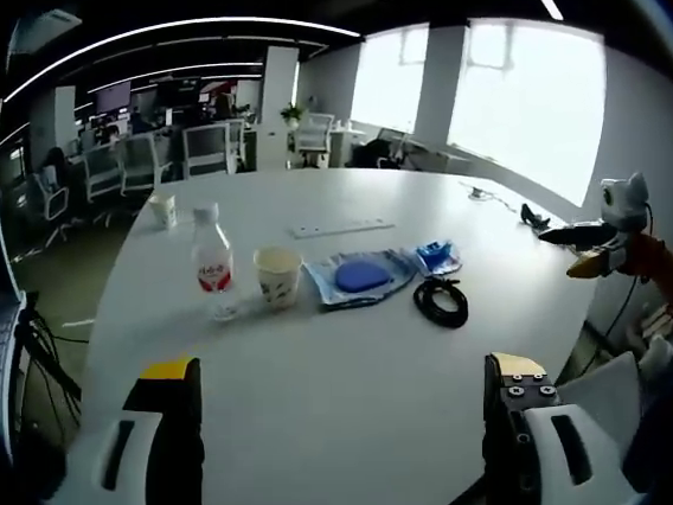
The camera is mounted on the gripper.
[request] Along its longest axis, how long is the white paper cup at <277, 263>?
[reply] 93 mm.
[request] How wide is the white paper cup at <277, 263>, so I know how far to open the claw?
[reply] 56 mm.
